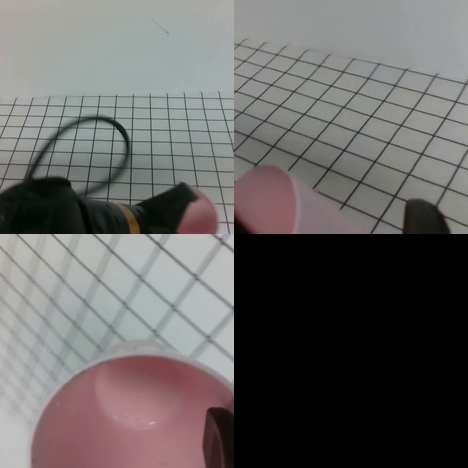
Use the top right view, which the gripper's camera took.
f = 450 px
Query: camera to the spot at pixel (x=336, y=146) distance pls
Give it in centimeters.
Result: Estimated at 62.5 cm.
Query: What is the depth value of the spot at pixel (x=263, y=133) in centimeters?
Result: The spot at pixel (x=263, y=133) sits about 66.0 cm away.
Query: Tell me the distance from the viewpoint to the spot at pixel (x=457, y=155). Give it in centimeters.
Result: Roughly 59.4 cm from the viewpoint.
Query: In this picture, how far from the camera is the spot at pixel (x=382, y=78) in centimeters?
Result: About 72.3 cm from the camera.
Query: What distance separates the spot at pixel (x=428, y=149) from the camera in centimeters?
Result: Estimated at 60.7 cm.
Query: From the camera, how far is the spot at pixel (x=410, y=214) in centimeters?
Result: That's 10.8 cm.
